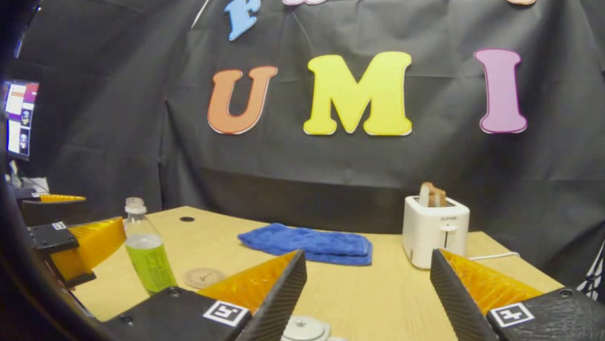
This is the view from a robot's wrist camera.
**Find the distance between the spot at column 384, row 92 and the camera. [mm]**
725

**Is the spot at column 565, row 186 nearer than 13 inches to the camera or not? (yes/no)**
No.

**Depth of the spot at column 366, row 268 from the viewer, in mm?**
555

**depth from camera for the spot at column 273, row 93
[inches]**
35.2

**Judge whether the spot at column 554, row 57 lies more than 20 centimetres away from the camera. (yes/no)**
Yes.

